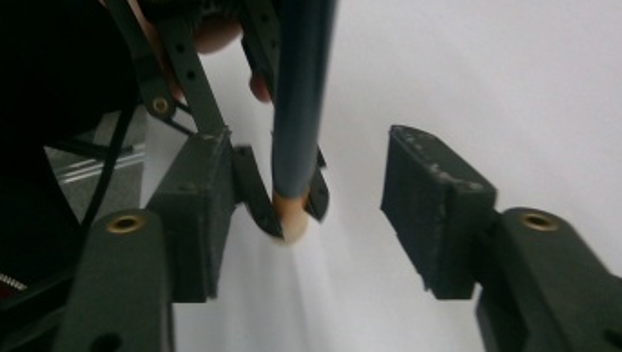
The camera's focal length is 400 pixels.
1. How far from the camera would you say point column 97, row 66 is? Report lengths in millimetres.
286 millimetres.
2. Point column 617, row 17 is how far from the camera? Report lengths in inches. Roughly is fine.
I'd estimate 13 inches.
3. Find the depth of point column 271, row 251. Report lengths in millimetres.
Somewhere near 243 millimetres.
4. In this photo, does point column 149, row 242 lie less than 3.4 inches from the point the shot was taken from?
yes
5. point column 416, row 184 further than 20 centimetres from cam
no
